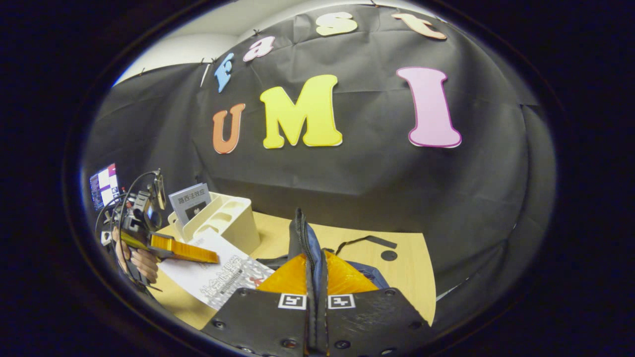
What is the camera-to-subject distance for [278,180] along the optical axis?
661 mm

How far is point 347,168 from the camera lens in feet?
1.669

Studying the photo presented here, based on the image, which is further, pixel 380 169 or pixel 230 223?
pixel 380 169

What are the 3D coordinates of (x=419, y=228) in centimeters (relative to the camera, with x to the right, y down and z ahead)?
(38.8, 14.9, 49.8)

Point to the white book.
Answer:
[223,277]

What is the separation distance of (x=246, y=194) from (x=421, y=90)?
89.6 cm

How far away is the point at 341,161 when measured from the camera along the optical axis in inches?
20.16

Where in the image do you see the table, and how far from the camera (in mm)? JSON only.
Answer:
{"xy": [407, 282], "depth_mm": 321}

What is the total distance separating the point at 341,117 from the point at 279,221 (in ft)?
1.800

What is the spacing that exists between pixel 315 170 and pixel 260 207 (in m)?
0.392

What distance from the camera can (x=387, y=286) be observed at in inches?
11.97

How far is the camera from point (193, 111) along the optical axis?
0.884 m

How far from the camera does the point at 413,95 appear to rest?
32.2cm

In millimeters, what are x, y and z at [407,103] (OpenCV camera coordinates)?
(265, -291, 343)

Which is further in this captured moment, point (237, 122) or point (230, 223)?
point (237, 122)

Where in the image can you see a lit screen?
(104, 186)

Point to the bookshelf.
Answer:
[228,218]

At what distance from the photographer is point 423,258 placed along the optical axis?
0.394 meters

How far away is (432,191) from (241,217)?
23.11 inches

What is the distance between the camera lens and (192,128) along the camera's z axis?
93.3 cm

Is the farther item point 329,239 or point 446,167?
point 329,239
